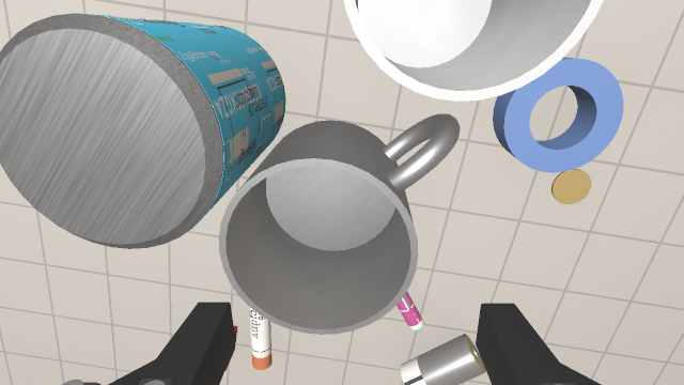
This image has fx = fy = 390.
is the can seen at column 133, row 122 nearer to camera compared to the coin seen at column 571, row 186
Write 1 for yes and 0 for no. 1
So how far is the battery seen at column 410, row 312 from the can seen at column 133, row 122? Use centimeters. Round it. 20 centimeters or so.
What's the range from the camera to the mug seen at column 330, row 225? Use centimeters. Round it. Close to 24 centimeters.
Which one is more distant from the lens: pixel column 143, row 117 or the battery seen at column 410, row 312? The battery seen at column 410, row 312 is further away.
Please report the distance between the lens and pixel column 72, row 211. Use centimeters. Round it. Depth: 13 centimeters.
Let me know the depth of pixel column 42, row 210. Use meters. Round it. That's 0.13 meters.
